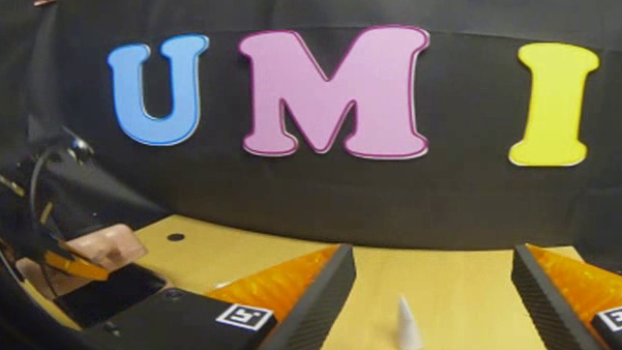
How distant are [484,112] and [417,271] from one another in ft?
1.257

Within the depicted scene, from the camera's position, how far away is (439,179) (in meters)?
0.546

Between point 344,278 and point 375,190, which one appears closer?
point 344,278

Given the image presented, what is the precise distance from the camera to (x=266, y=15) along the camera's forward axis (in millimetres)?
528

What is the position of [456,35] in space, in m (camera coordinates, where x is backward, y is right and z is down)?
(-0.432, 0.227, -0.265)

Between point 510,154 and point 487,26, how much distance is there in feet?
0.884

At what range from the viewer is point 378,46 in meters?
0.483

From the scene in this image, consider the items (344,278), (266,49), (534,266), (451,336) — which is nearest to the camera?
(534,266)

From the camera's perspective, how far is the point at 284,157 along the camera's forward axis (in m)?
0.633

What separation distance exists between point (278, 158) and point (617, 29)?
0.744 metres

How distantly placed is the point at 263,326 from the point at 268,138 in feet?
1.843

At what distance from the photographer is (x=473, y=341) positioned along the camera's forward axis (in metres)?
0.381

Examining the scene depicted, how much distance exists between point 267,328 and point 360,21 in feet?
1.754

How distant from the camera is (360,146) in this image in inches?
22.35

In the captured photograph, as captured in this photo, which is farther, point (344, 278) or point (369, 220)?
point (369, 220)

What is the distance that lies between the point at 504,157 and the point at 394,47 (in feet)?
0.990

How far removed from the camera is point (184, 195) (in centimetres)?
80.0

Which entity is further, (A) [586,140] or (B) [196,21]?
(B) [196,21]

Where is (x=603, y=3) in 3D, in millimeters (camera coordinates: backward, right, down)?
(-289, 500, -367)

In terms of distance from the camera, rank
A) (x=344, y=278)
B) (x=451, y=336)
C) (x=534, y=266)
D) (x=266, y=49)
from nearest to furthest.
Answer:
(x=534, y=266) < (x=344, y=278) < (x=451, y=336) < (x=266, y=49)

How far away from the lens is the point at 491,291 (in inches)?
19.19

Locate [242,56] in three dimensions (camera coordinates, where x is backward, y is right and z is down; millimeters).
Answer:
(-572, -156, -252)

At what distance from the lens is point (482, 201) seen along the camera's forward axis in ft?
1.758
